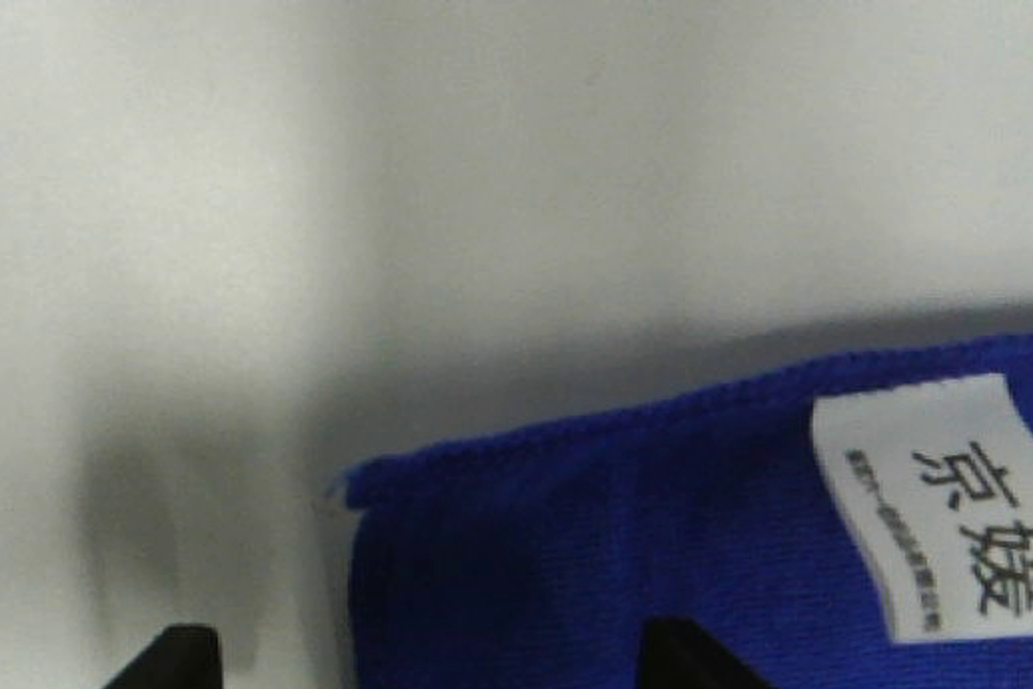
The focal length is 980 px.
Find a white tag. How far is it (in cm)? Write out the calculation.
Location: (948, 510)
Edges: (927, 383), (967, 639)
Size in pixels = sqrt((967 - 927)^2 + (639 - 383)^2) = 259 px
Actual size: about 3.5 cm
Distance = focal length * actual size / size in pixels = 980 * 3.5 / 259 = 13.2 cm
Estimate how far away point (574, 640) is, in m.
0.143
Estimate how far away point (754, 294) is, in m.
0.133
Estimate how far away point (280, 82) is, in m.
0.123
